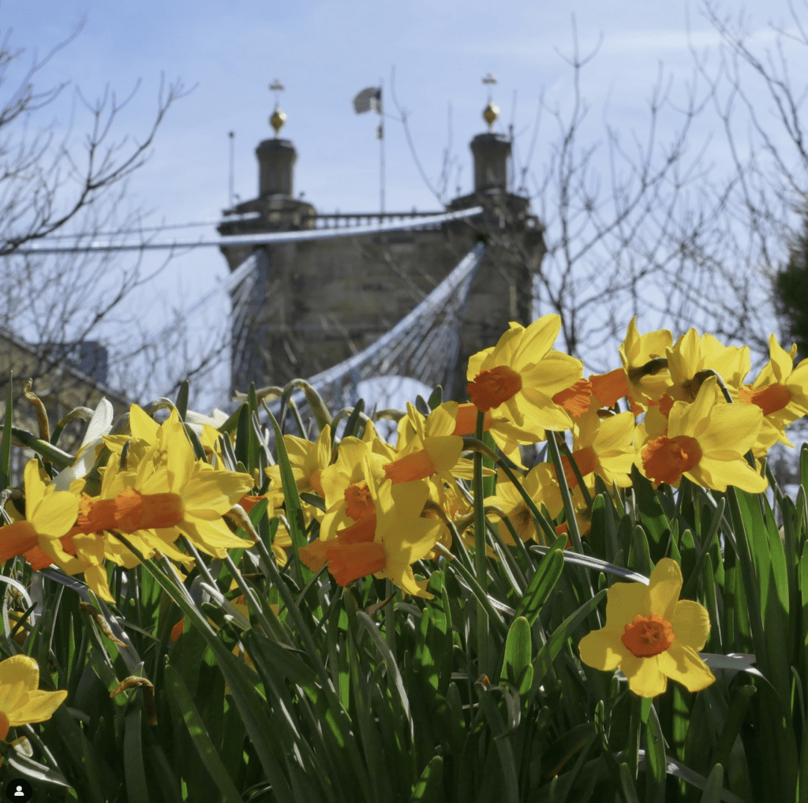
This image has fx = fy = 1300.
Depth-wise, of the yellow daffodil at (651, 635) and the spot at (787, 621), the nearer is the yellow daffodil at (651, 635).
The distance from the camera to the daffodil petal at (214, 491) is 27.9 inches.
From the lens, the green flower stem at (479, 554) is about 29.5 inches away.
When the spot at (243, 681) and the spot at (776, 433) are compared by distance to the camera, the closer is the spot at (243, 681).
The distance from the green flower stem at (479, 554) to the yellow daffodil at (651, 635) is 4.5 inches.
The z-distance from the camera to the spot at (272, 677) is 28.6 inches.
In the real scene, the daffodil petal at (214, 491) and the white daffodil at (88, 446) are separated by 5.8 inches, point to point.
